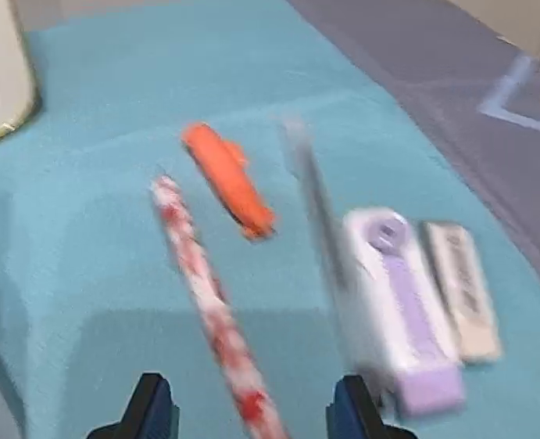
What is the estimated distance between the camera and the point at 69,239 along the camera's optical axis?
17.6 cm

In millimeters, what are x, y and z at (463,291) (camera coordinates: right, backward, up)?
(65, -152, -23)

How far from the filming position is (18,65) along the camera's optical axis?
0.717 feet

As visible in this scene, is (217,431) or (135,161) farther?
(135,161)

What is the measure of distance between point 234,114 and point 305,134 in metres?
0.037

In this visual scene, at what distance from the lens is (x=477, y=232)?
185mm

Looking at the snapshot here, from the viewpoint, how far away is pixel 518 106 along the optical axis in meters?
0.258

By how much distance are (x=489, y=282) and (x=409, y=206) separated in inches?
1.81

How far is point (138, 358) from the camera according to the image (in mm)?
143

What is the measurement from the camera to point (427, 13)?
360 millimetres

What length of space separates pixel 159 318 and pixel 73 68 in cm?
20.0

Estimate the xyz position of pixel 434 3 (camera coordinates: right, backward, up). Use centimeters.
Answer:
(14.7, -38.3, 19.6)

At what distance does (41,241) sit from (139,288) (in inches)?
1.98

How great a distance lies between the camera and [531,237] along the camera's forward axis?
0.184 m

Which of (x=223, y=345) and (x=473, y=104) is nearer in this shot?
(x=223, y=345)

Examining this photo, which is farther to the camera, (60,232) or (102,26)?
(102,26)

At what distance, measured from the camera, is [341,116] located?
23.7 centimetres
